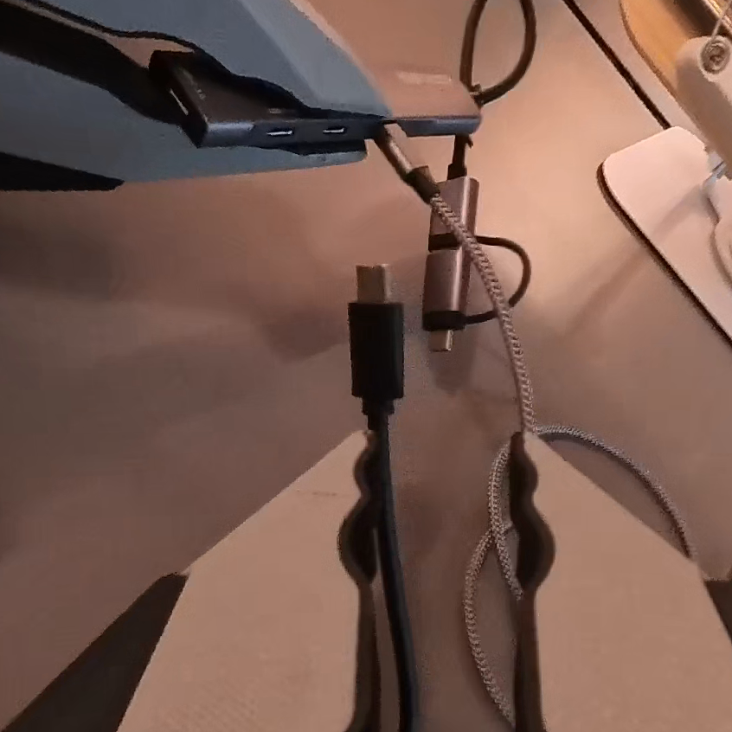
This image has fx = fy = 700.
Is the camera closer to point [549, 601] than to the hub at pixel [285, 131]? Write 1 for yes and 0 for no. 1
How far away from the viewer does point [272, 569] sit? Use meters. That's 0.094 m.
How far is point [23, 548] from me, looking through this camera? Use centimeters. Roughly 16.4 cm.
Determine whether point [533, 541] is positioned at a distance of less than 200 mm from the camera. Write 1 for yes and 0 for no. 1
